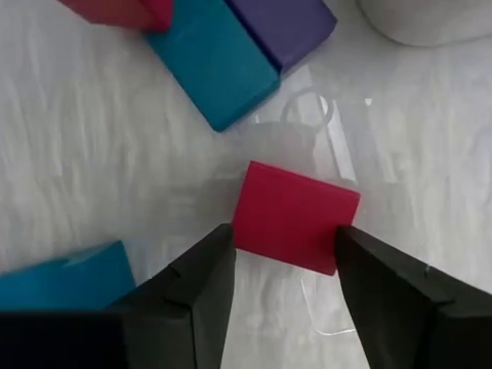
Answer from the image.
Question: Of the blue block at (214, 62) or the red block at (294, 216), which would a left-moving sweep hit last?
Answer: the blue block

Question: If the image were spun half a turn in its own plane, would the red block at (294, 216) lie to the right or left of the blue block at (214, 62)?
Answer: left

